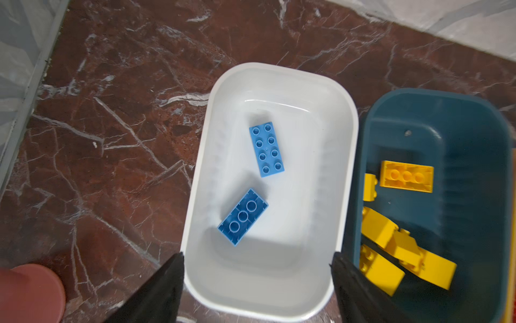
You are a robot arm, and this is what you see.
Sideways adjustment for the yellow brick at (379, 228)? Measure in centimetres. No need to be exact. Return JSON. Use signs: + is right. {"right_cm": 15}
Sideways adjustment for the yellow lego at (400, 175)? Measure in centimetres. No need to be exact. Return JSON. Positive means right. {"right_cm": 19}
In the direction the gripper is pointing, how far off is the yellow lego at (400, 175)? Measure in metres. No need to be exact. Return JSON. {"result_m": 0.14}
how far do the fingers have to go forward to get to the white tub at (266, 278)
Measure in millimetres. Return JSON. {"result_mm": 84}
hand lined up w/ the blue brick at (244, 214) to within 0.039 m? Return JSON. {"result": false}
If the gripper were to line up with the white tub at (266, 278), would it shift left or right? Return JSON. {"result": "right"}
